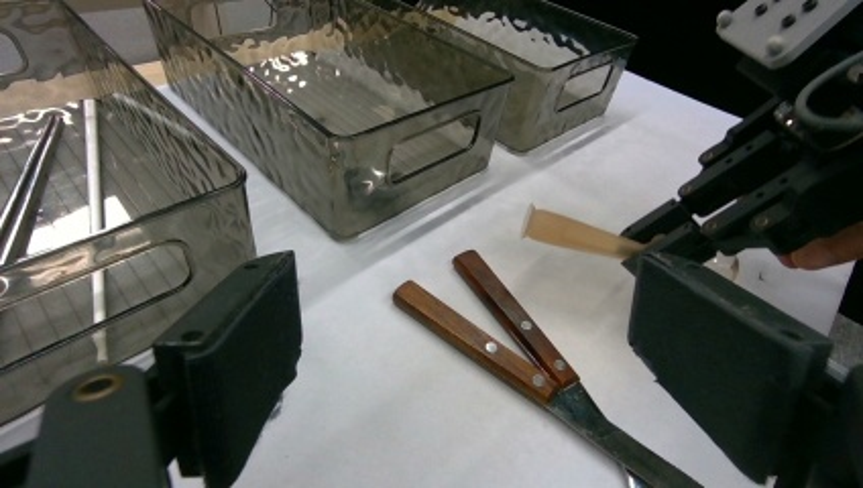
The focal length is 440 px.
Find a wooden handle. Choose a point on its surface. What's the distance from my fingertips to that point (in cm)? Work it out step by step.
Where the fingertips would meet: pixel (468, 273), depth ≈ 11.4 cm
Wooden handle: pixel (414, 299), depth ≈ 24.2 cm
Ahead = object depth - fingertip depth = 24.2 - 11.4 = 12.8 cm
Right of the fingertips ≈ -1.9 cm
Down from the fingertips ≈ 2.3 cm
Straight-line distance = sqrt(ahead^2 + right^2 + down^2) = sqrt(12.8^2 + (-1.9)^2 + 2.3^2) = 13.1 cm
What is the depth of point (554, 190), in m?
0.35
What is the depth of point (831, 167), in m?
0.17
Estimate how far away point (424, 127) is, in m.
0.26
